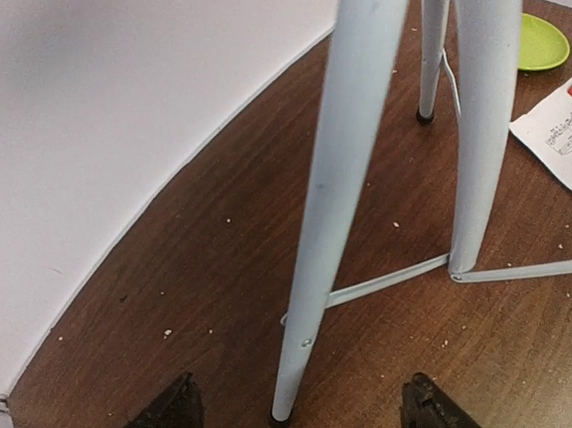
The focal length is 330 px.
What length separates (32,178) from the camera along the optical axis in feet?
1.108

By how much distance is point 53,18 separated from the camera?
272mm

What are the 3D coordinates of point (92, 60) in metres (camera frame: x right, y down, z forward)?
(-0.234, -0.185, 0.328)

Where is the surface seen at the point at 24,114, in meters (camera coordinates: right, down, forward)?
(-0.308, -0.117, 0.300)

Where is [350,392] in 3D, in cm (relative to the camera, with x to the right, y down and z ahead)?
(4.9, 13.8, 23.0)

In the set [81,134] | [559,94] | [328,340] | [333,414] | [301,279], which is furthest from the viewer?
[81,134]

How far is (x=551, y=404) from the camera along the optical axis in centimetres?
16.2

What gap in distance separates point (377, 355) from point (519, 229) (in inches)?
6.35

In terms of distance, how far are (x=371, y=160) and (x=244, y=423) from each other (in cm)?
28.0

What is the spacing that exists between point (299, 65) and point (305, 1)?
4.74 inches

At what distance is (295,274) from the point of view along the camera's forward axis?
0.344 feet

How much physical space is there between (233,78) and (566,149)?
43.8 cm

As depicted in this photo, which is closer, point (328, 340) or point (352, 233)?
point (328, 340)

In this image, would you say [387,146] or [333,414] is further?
[387,146]

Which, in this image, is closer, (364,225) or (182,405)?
(182,405)

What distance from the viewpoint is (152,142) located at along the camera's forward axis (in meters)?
0.430

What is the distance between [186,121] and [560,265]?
1.546 feet

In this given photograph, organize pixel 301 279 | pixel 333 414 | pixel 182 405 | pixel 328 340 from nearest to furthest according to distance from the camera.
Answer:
pixel 182 405
pixel 301 279
pixel 333 414
pixel 328 340

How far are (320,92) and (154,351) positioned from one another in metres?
0.373

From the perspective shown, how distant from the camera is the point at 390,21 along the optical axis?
0.177 feet

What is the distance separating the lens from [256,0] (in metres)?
0.423

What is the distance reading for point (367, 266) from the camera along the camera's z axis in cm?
27.9

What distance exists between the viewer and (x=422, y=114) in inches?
13.08
